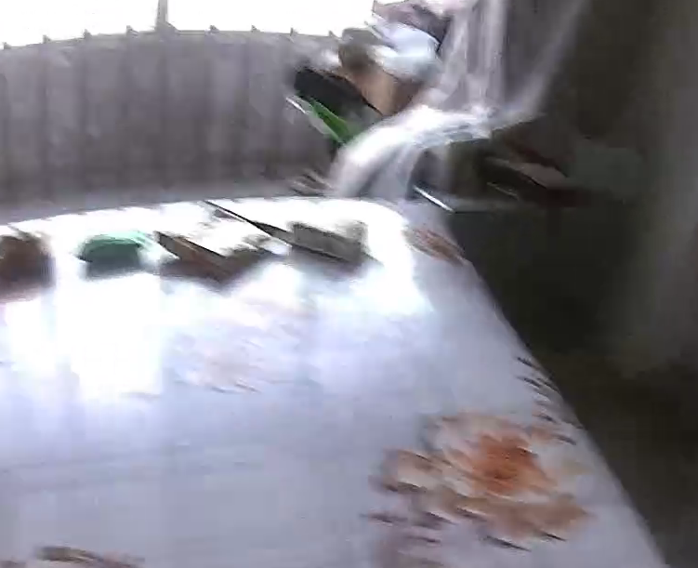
range to point [403, 393]: 0.428 m
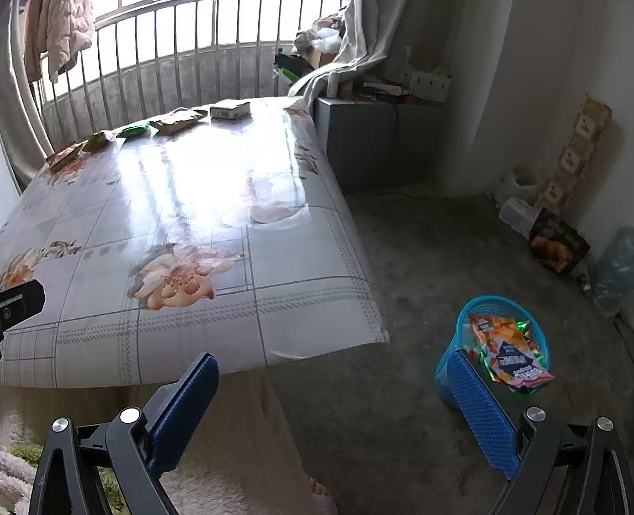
range to point [537, 329]: 0.532 m
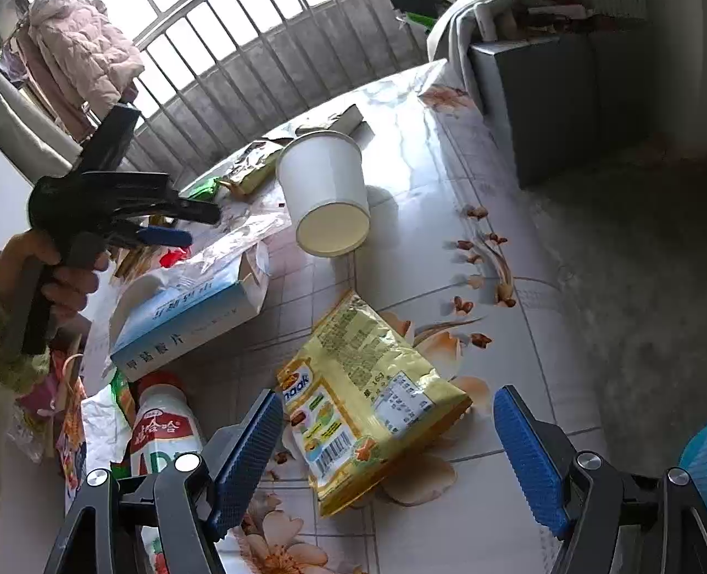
range to point [317, 173]: 0.244 m
